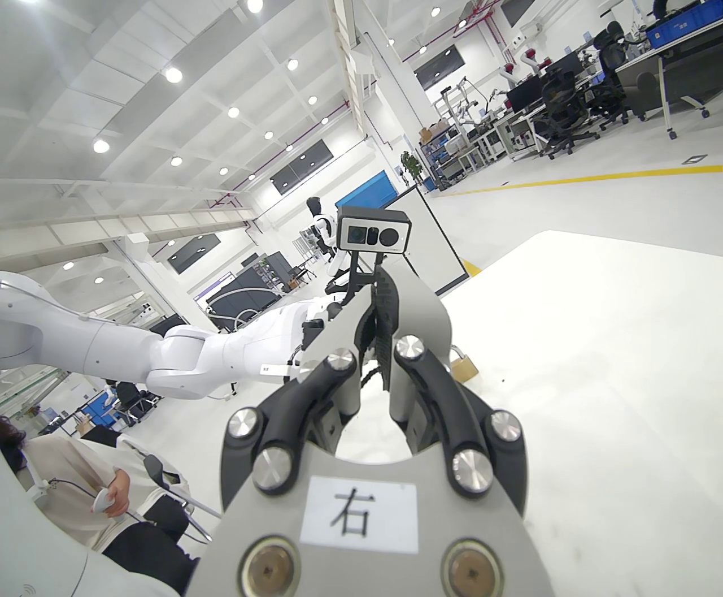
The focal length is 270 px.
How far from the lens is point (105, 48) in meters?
2.325

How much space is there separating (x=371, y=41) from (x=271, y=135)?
9.091 ft

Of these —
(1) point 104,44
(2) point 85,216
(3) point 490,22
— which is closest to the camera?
(1) point 104,44

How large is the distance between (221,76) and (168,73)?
844 mm

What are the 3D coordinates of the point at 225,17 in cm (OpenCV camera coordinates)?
(-164.7, -302.5, 285.4)

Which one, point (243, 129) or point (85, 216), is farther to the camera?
point (243, 129)

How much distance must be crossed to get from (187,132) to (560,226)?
5408 mm

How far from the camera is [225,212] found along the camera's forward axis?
21.765 ft

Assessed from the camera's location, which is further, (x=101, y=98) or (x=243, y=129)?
(x=243, y=129)

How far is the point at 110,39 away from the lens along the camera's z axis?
2.277m

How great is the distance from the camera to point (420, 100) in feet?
16.438

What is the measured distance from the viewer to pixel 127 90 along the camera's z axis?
2.889 metres

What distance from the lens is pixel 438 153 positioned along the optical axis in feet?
20.148

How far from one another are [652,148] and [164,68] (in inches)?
203.72

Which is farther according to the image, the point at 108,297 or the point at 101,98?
the point at 108,297

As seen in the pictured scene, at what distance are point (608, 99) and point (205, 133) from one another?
6.287m

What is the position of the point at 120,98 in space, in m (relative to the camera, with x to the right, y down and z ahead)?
(-2.965, -2.188, 2.921)

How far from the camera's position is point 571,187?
8.718 feet

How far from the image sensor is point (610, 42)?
9.808 ft

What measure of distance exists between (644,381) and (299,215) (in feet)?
22.609

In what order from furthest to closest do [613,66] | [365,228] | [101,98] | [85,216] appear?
[85,216], [613,66], [101,98], [365,228]

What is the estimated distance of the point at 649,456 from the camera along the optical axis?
19.1 centimetres

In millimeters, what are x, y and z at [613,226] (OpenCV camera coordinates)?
(1597, -353, 1695)
